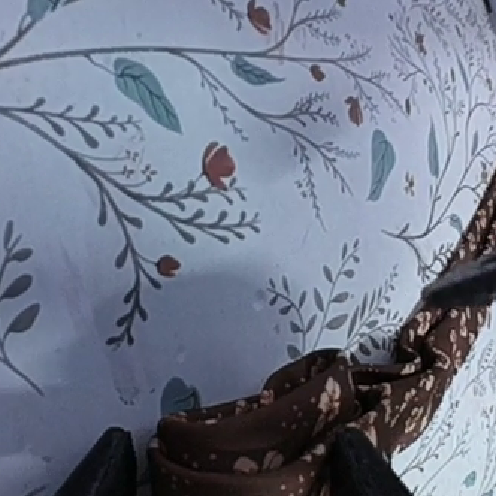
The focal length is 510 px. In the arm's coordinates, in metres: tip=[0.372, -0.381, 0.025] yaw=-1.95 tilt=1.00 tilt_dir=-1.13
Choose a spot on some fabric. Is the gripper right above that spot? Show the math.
Fabric: pixel (239, 468)
Going straight down, the gripper lands at: (234, 450)
Gap right in the picture ≈ -0.013 m
Gap up in the picture ≈ 0.002 m
Picture right, in the arm's axes = (cos(yaw), sin(yaw)) = (cos(-1.95), sin(-1.95)) = (-0.370, -0.929)
Picture up, in the arm's axes = (-sin(yaw), cos(yaw)) = (0.929, -0.370)
Move = gap right · picture right + gap up · picture up = -0.013 · (-0.370, -0.929) + 0.002 · (0.929, -0.370) = (0.007, 0.011) m
New position = tip + move = (0.372, -0.381) + (0.007, 0.011) = (0.379, -0.370) m
Distance to move = √(0.007² + 0.011²) = 0.013 m
Lined up (within 0.02 m)? 0.013 < 0.02, so yes
